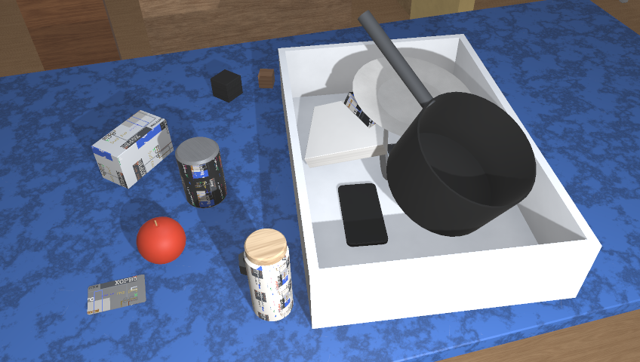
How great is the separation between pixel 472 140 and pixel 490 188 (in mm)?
88

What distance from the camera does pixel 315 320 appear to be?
2.573 feet

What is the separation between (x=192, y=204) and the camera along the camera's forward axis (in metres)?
0.977

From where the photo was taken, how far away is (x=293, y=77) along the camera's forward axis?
1190mm

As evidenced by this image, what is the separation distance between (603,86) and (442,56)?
1.243 ft

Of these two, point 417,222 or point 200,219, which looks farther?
point 200,219

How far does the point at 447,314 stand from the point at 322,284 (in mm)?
212

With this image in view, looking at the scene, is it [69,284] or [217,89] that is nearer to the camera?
[69,284]

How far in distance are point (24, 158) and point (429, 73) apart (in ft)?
2.686

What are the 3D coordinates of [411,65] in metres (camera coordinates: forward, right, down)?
(1.094, 0.182, -0.229)

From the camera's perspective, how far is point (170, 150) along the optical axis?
43.02 inches

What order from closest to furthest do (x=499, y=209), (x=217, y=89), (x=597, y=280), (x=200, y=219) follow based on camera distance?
(x=499, y=209), (x=597, y=280), (x=200, y=219), (x=217, y=89)

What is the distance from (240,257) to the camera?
872 mm

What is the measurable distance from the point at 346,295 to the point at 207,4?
65.95 inches

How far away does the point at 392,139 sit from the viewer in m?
1.110

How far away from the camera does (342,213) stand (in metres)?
0.954

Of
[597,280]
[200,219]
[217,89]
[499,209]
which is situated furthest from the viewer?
[217,89]

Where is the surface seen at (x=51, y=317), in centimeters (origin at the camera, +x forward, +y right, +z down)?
(82.0, -40.0, 20.4)

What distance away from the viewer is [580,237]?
2.546 feet

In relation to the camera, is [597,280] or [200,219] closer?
[597,280]

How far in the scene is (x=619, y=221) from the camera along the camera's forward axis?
37.08 inches

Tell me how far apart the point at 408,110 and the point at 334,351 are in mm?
465

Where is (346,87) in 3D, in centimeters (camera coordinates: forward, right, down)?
(122.5, 5.8, -20.7)
